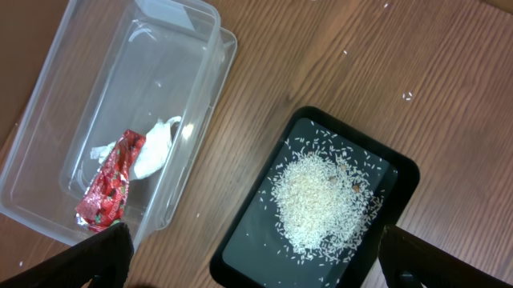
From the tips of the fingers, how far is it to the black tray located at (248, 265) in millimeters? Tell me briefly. Something like 322 mm.
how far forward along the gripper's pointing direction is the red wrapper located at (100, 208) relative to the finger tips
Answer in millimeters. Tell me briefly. Approximately 188 mm.
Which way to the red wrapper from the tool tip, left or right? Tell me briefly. My answer: left.
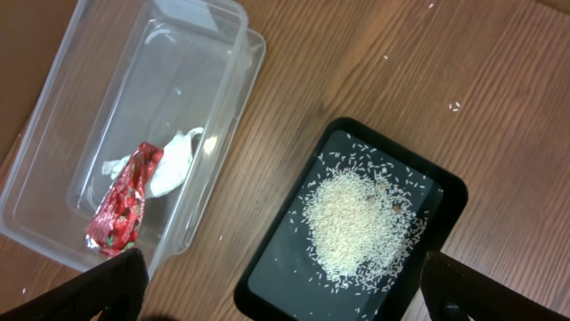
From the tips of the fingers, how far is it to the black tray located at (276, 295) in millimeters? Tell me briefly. Something like 322 mm.
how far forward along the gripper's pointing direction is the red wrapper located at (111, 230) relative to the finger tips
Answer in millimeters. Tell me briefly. Approximately 189 mm.
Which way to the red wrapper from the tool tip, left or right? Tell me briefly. My answer: left.
